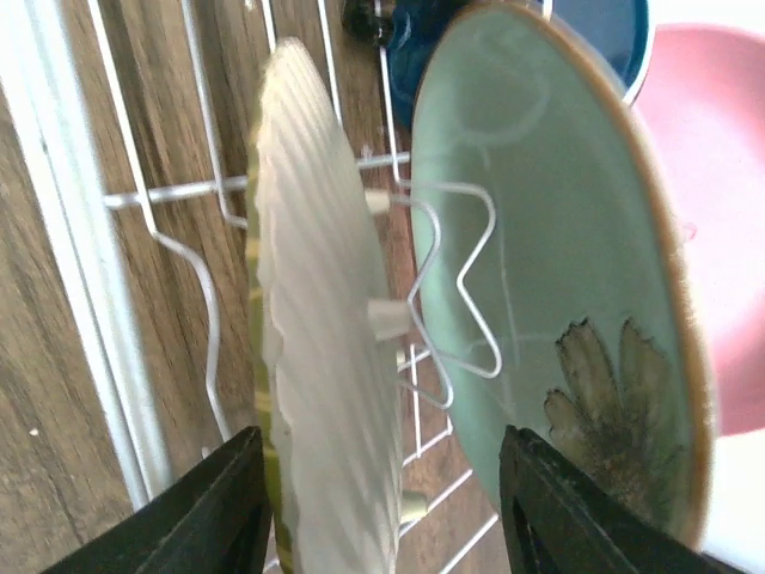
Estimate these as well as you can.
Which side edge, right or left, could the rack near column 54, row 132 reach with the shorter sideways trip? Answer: Left.
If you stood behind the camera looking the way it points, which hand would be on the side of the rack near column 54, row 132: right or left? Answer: Left.
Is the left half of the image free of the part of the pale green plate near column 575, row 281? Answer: Yes.
